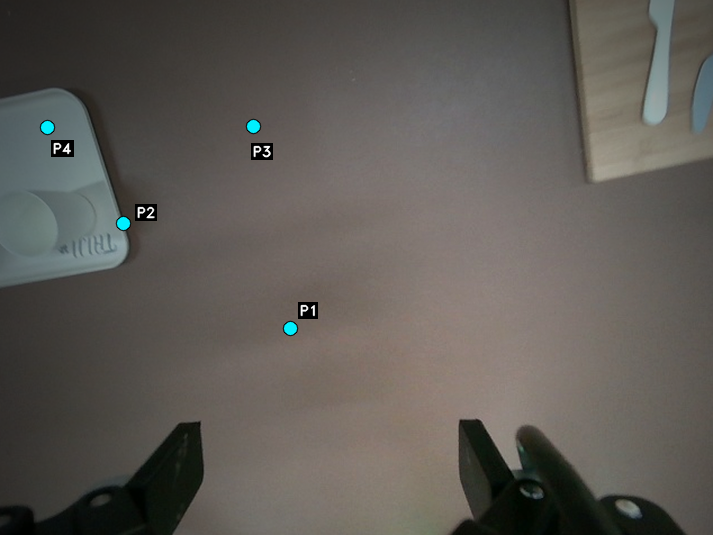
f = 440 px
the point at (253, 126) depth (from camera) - 52 cm
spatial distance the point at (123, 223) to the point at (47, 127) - 14 cm
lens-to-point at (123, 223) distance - 56 cm
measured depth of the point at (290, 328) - 58 cm
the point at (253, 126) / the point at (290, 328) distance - 26 cm
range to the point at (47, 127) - 53 cm
